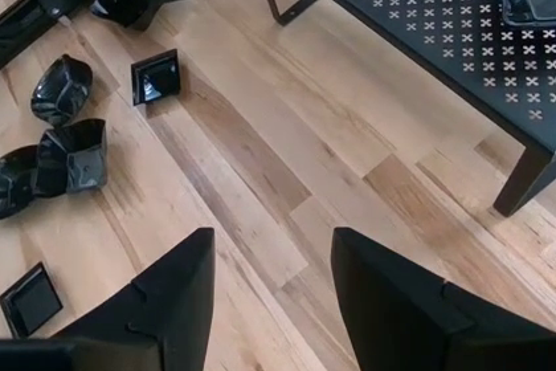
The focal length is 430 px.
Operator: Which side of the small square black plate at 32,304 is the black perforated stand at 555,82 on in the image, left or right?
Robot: right
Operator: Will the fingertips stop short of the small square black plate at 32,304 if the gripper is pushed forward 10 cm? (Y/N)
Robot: Y
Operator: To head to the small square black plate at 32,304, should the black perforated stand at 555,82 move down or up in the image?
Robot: down
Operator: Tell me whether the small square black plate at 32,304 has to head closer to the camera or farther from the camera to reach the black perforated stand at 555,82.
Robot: closer
